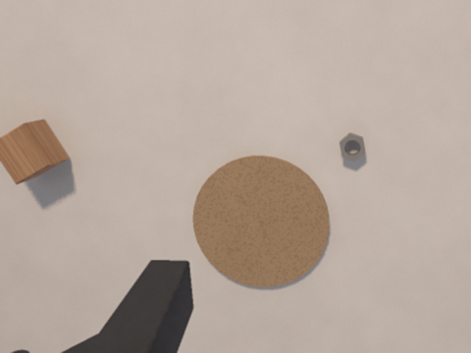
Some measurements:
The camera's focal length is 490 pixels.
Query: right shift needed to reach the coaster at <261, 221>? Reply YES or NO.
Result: NO
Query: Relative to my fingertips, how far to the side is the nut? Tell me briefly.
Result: Roughly 17mm to the right for the nut.
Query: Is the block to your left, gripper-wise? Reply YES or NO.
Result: YES
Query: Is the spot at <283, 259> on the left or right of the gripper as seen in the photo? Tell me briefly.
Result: Hmm, left.
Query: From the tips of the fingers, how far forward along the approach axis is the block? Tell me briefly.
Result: 203mm along the approach axis.
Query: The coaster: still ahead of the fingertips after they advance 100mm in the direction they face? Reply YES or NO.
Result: YES
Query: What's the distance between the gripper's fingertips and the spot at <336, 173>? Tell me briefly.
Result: Something like 224mm.
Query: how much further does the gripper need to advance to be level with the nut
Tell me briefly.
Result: Roughly 210mm ahead of the tips.
